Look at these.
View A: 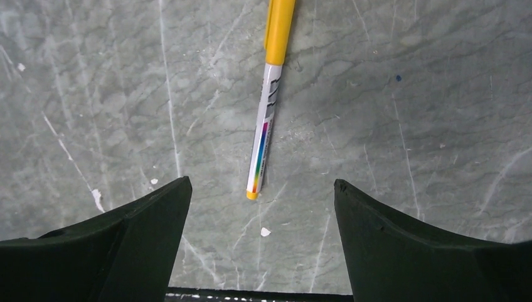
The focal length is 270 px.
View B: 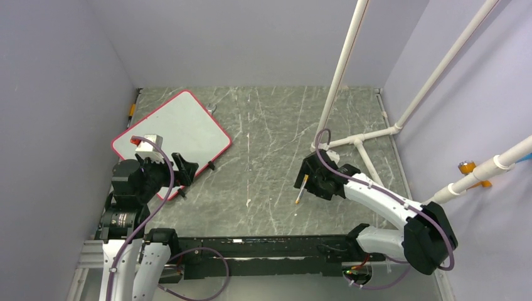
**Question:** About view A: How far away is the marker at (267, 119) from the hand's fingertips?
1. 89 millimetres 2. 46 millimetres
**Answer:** 2.

